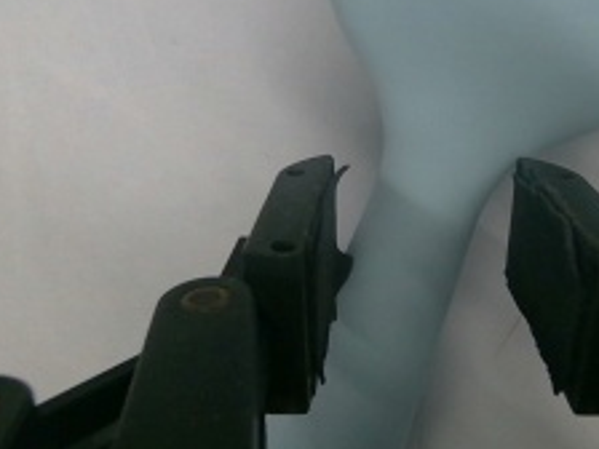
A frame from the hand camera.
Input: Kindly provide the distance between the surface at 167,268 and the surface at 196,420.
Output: 8.8 centimeters
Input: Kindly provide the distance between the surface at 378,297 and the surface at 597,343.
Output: 3.9 centimeters
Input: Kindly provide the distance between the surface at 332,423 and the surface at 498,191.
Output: 5.6 centimeters
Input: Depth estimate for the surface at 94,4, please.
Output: Approximately 14.1 centimeters.
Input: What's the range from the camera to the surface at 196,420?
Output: The depth is 5.6 centimeters.
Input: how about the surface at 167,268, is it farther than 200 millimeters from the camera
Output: no
